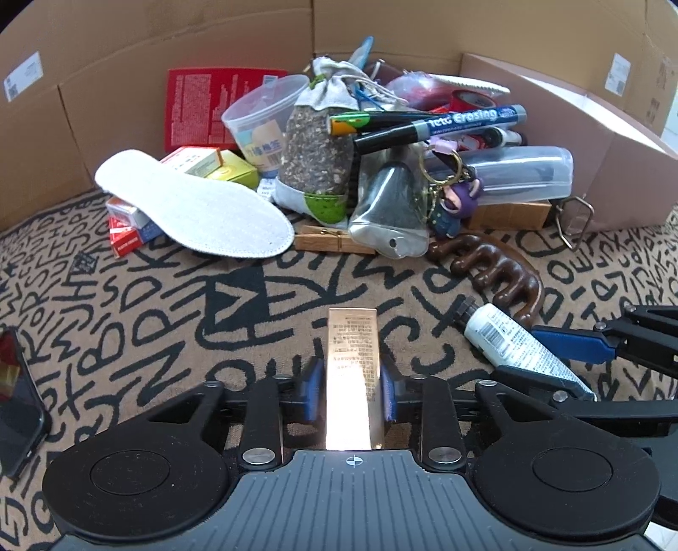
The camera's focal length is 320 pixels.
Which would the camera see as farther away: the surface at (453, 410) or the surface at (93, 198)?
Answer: The surface at (93, 198)
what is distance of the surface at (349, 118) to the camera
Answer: 194 mm
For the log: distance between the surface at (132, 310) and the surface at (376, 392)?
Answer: 190 mm
